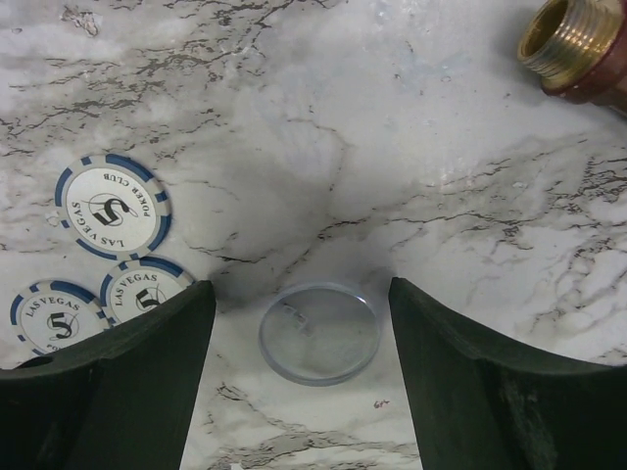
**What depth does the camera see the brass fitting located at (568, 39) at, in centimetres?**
Maybe 9.9 cm.

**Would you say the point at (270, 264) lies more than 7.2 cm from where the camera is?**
yes

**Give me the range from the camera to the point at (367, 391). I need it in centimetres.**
I'd estimate 17.5 cm.

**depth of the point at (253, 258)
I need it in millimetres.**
Somewhere near 148 mm.

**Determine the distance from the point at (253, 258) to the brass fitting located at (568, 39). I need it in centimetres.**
It's about 11.8 cm.

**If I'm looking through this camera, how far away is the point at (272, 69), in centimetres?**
I'd estimate 12.2 cm.

